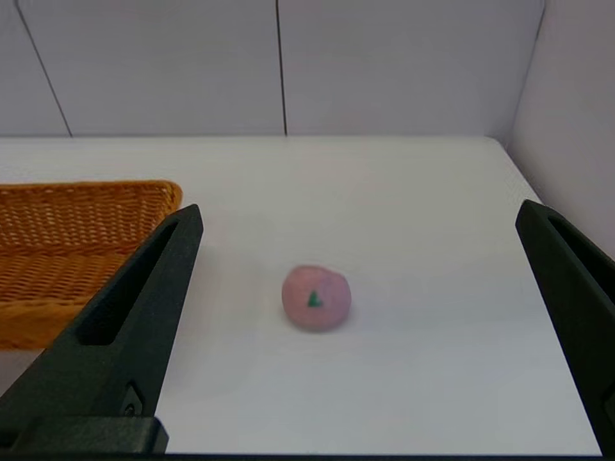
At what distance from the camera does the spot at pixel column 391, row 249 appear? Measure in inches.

The depth is 17.2 in.

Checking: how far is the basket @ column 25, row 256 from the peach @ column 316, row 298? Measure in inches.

I get 13.6 in.

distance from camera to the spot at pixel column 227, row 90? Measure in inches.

The depth is 25.2 in.

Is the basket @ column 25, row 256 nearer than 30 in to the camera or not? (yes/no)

yes

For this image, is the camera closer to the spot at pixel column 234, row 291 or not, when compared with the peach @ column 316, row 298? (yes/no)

no

